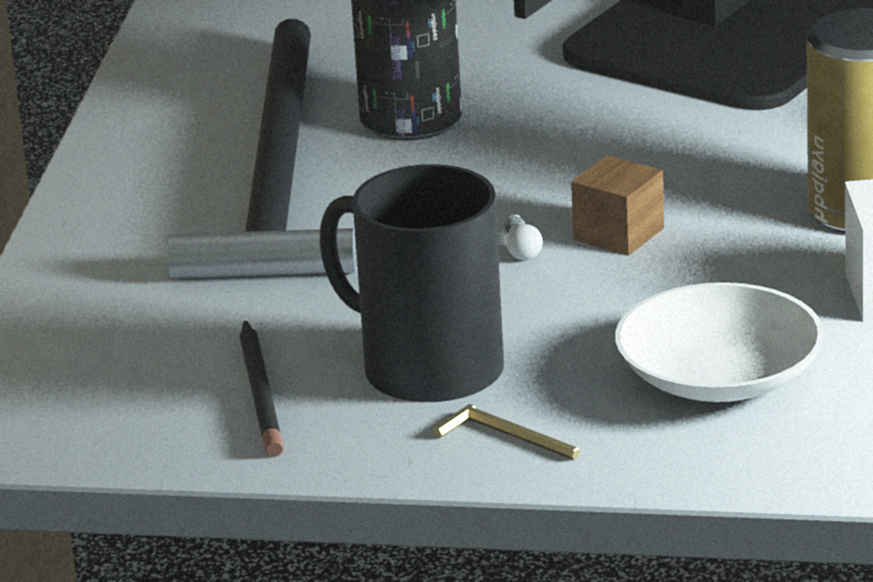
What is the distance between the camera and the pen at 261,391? 2.06 m
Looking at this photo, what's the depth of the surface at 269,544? 3.54 m
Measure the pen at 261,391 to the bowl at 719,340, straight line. 0.26 m
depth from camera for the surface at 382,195 2.07 m
